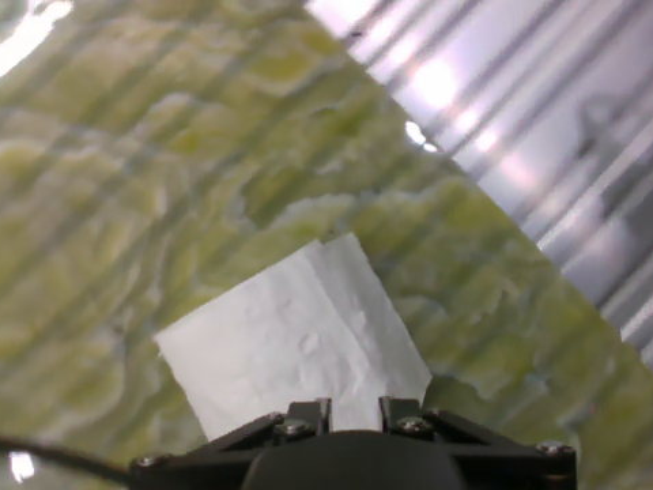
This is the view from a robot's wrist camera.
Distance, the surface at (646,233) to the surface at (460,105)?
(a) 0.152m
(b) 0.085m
(a)
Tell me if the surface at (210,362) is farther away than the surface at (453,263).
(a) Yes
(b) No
(b)
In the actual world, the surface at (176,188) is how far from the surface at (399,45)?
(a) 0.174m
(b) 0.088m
(a)
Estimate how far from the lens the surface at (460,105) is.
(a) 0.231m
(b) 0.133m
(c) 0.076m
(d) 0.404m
(d)
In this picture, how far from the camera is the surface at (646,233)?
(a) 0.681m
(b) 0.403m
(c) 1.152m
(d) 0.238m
(b)
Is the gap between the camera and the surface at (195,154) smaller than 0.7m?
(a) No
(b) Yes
(b)
